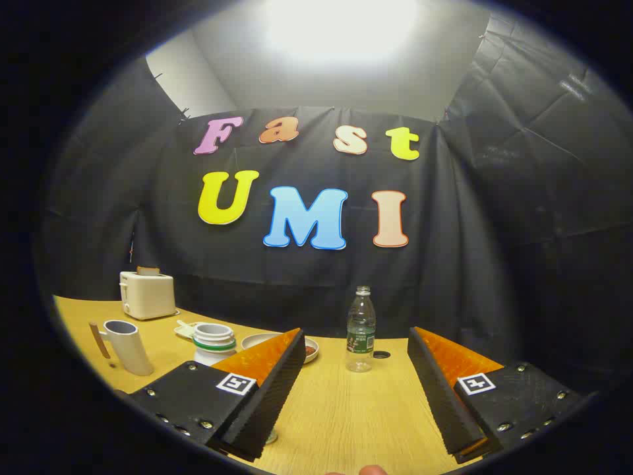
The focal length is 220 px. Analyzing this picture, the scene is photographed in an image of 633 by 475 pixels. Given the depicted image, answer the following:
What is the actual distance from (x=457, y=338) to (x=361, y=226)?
2.247 feet

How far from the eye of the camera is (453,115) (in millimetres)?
855

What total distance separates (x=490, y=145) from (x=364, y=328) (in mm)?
947

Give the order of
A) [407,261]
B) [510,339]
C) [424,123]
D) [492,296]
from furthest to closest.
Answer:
[424,123]
[407,261]
[492,296]
[510,339]

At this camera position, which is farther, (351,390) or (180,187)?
(180,187)

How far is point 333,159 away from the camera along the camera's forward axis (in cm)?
101.3

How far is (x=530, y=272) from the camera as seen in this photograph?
433 millimetres

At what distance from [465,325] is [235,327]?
84.5 cm

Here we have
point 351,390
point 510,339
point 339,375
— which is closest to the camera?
point 351,390

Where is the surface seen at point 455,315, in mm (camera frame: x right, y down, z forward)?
(538, 358, 677)

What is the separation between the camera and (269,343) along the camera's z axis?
0.120 m

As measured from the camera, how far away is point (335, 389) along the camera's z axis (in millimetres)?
300

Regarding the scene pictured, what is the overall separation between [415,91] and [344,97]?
0.518 meters

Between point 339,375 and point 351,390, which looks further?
point 339,375

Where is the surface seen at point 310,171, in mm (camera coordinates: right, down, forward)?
(-41, -367, 1010)

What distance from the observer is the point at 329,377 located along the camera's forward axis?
1.143ft

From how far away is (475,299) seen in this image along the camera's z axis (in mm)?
617

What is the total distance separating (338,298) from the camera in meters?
0.845

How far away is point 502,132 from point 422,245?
0.699m

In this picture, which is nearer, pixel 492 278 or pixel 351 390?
pixel 351 390

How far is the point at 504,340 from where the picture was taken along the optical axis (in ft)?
1.458

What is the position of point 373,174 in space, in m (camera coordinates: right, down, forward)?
(0.262, -0.350, 0.973)

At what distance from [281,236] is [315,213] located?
0.186 metres
